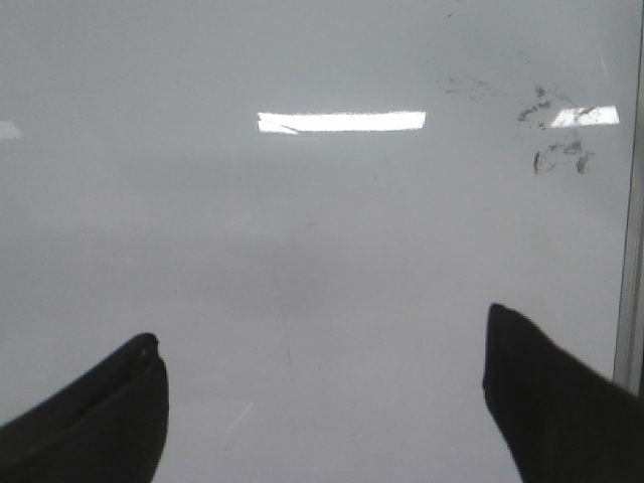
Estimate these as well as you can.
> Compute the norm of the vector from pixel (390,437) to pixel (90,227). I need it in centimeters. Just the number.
26.1
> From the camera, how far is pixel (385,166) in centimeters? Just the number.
33.9
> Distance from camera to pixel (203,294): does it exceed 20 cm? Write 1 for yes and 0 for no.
1
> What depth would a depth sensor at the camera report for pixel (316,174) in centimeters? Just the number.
33.8
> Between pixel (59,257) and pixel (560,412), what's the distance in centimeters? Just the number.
33.7
